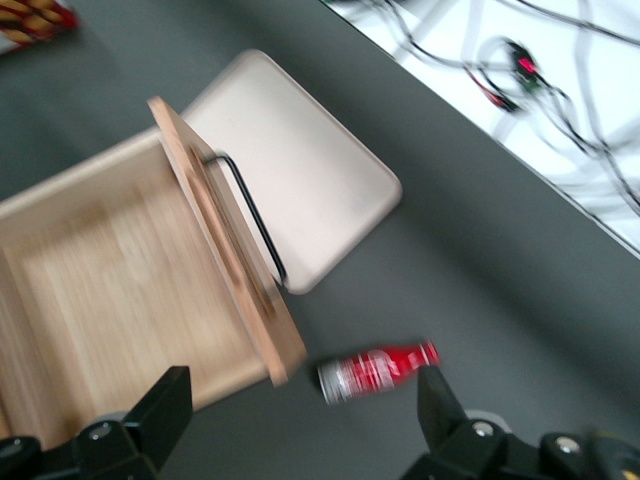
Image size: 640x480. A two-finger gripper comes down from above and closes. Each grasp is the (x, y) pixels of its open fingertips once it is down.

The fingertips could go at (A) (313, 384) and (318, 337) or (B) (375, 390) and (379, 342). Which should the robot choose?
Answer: B

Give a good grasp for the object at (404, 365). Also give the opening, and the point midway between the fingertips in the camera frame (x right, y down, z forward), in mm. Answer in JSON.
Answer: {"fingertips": [[366, 344], [377, 390]], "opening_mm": 76, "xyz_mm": [78, 208, 630]}

